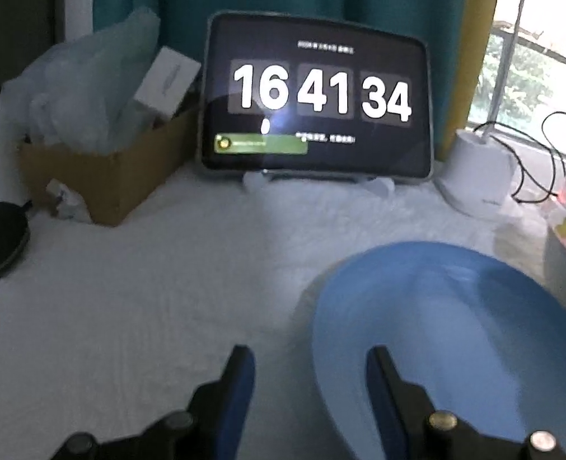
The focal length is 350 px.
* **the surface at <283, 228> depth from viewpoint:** 27.6 cm.
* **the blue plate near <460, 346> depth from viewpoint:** 18.3 cm.
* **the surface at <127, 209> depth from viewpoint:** 27.4 cm.
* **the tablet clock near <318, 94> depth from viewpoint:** 33.1 cm.
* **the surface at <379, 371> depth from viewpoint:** 9.7 cm.
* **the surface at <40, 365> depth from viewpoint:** 15.1 cm.
